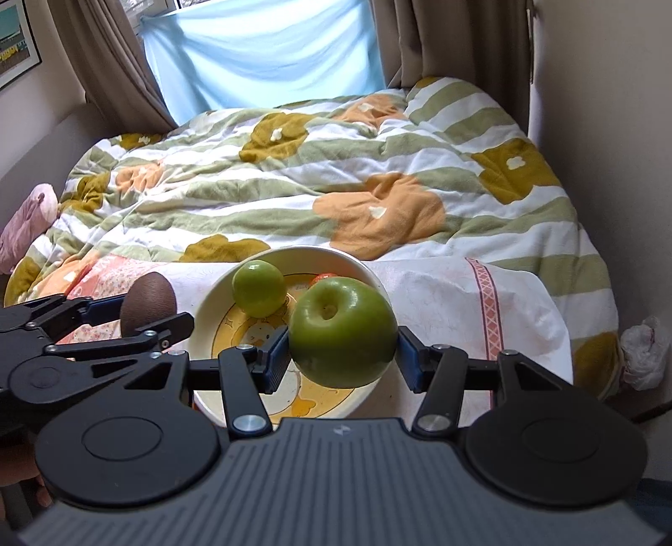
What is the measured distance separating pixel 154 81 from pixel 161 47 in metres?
0.192

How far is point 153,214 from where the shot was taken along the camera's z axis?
860 millimetres

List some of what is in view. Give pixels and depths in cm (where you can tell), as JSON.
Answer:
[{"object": "small green fruit", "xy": [258, 288], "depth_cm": 28.8}, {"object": "striped flowered quilt", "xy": [294, 189], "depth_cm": 76.8}, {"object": "kiwi", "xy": [147, 305], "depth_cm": 18.1}, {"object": "mandarin", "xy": [324, 276]}, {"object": "bowl", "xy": [202, 319], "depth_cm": 29.7}, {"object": "large green apple", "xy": [342, 332], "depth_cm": 11.4}]

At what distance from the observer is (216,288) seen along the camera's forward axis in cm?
31.6

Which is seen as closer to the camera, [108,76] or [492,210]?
[492,210]

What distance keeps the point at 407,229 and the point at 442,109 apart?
0.509 metres

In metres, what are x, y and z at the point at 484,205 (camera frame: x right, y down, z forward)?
(0.305, -0.115, 0.608)

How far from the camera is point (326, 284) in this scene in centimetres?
12.9

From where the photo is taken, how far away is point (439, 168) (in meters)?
0.671

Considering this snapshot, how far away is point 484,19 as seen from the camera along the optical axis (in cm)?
80.4

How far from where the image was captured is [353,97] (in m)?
1.133

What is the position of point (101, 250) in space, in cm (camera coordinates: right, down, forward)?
(-78.3, -3.0, 81.3)

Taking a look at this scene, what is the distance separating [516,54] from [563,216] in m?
0.827

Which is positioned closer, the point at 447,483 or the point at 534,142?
the point at 447,483

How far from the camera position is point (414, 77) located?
988 mm

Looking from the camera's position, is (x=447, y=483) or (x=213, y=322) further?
(x=213, y=322)

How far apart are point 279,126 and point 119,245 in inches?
25.50

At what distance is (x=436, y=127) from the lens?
2.857ft
